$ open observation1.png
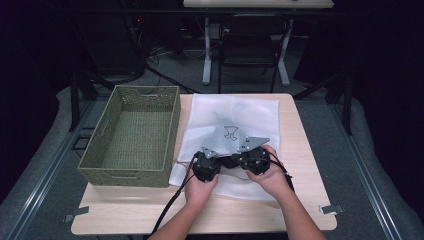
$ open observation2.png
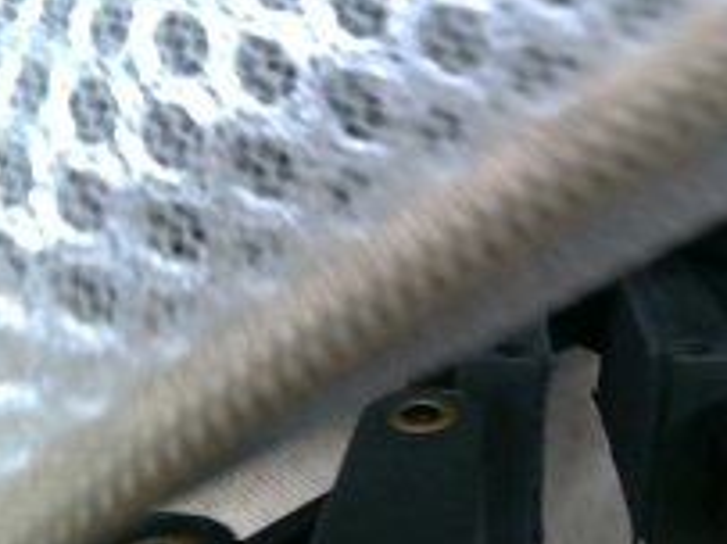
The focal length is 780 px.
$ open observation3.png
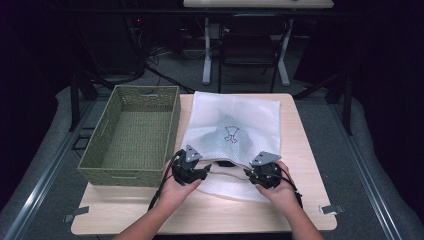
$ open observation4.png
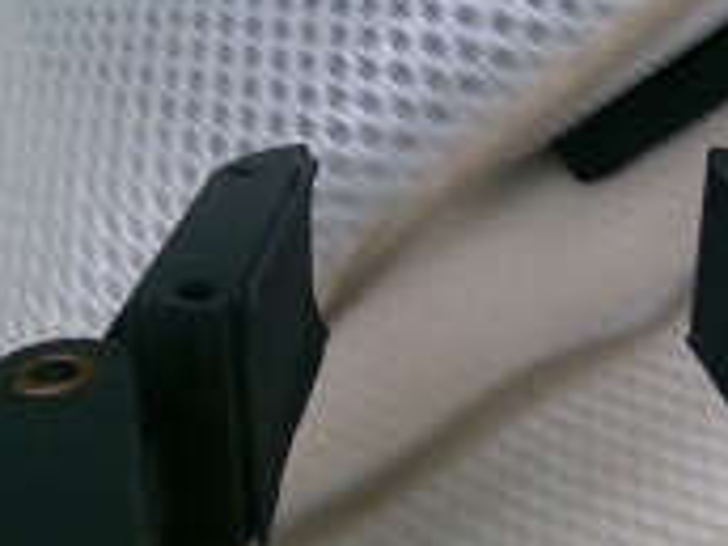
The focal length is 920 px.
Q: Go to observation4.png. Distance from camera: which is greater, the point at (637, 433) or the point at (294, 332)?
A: The point at (637, 433)
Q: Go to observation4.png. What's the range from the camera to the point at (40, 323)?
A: Approximately 15.7 cm
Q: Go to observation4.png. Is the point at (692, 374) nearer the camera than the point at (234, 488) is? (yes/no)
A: No
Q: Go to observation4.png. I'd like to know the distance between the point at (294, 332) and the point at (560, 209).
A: Approximately 9.8 cm
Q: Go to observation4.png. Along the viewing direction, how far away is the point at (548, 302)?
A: Approximately 17.0 cm
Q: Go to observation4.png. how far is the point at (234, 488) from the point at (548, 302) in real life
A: Approximately 10.1 cm
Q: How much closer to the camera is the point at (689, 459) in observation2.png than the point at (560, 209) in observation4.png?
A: 10.3 cm
